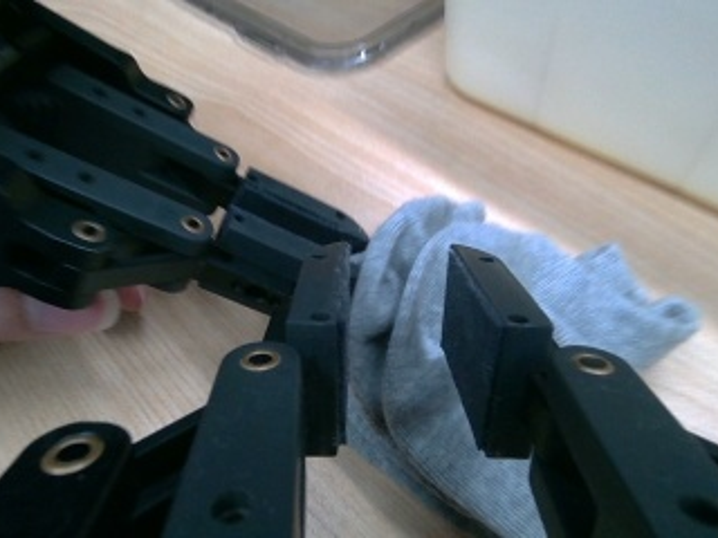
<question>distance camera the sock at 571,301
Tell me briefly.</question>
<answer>Approximately 11.6cm.</answer>
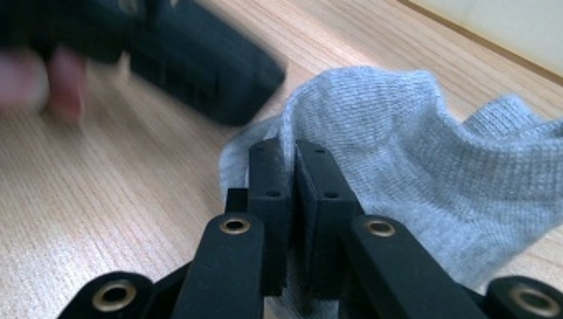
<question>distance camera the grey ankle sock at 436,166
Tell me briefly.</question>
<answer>Approximately 9.6cm.</answer>
